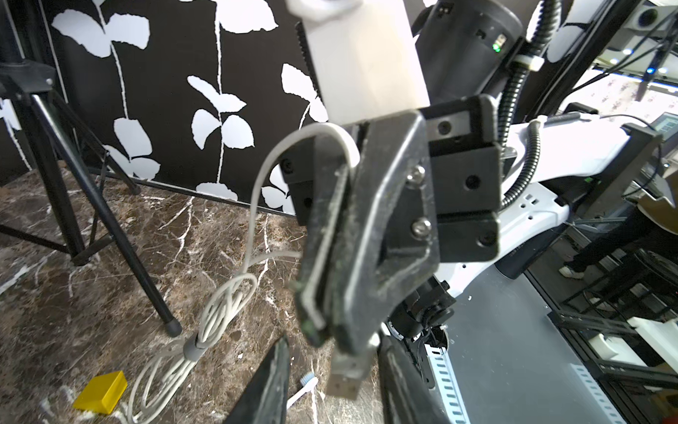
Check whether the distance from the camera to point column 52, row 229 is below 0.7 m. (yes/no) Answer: Yes
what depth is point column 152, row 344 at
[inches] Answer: The depth is 13.5 in.
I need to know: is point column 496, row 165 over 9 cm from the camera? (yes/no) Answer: Yes
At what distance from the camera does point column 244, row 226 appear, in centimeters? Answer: Approximately 55.7 cm.
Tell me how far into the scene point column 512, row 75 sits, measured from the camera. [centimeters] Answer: Looks like 15.8 cm.
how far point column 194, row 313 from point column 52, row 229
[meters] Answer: roughly 0.288 m
